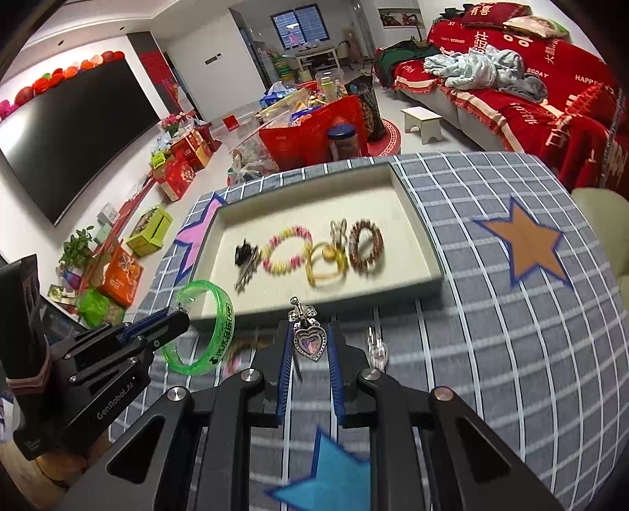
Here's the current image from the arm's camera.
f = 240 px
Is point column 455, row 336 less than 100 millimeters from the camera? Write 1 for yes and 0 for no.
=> 0
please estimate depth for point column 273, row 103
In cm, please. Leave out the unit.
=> 89.7
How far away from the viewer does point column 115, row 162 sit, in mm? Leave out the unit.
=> 1605
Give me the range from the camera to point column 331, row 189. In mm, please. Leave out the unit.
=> 351
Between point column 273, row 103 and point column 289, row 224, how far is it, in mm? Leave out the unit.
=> 883
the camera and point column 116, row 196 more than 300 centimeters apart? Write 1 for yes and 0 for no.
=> 0
